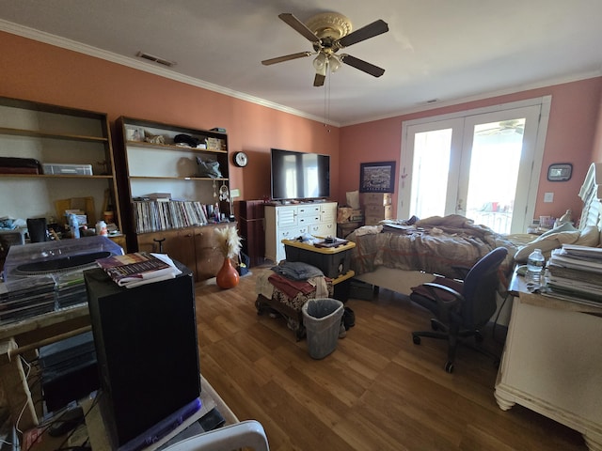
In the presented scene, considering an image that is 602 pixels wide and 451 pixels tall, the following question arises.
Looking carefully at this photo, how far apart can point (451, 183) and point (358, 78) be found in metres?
2.25

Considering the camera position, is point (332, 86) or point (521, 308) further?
point (332, 86)

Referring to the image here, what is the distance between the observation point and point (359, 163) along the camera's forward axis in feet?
16.7

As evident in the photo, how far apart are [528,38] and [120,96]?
4.01 m

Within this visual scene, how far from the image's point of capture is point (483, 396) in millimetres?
1522

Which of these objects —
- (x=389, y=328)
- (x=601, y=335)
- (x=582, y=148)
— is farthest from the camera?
(x=582, y=148)

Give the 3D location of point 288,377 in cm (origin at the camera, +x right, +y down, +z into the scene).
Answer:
(-9, 104, 168)

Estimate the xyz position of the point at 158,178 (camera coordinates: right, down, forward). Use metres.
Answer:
(-1.62, -0.54, 2.79)

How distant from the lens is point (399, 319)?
92.9 inches

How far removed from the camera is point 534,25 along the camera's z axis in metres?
2.04

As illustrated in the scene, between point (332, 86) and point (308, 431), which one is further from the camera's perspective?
point (332, 86)

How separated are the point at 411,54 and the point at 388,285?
7.92 ft

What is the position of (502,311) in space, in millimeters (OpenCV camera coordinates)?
(1723, 735, 2098)

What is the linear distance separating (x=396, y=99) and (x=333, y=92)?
3.44 ft

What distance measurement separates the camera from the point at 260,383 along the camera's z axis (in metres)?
1.62

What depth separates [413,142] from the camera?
14.2ft

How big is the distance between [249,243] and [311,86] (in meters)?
2.43

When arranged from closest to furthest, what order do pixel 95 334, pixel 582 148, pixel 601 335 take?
pixel 95 334 < pixel 601 335 < pixel 582 148

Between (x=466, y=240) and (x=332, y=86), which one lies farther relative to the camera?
(x=332, y=86)

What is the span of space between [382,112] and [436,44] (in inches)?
87.6

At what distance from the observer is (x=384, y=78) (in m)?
3.07

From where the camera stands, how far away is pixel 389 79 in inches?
122

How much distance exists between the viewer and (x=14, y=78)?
209 centimetres
